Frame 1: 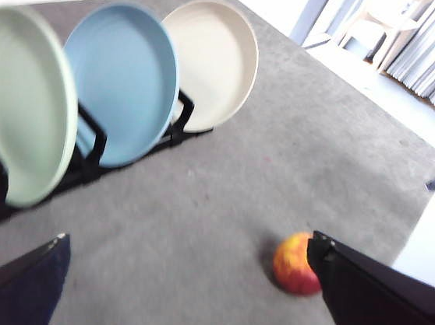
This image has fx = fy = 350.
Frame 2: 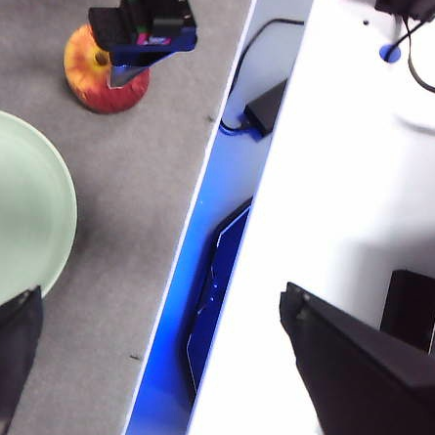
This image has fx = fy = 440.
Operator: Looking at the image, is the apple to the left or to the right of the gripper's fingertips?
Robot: Left
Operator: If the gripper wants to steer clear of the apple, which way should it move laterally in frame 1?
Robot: Left
